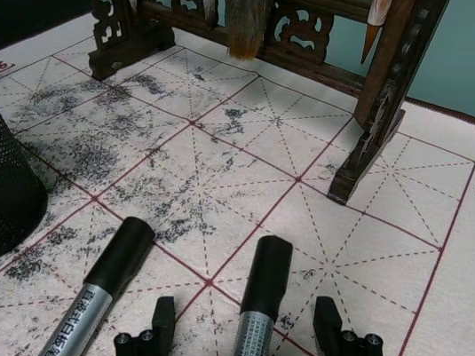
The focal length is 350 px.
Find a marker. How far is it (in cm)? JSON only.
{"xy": [125, 254], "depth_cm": 19.1}
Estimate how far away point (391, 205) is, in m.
0.23
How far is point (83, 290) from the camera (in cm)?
17.7
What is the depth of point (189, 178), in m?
0.25
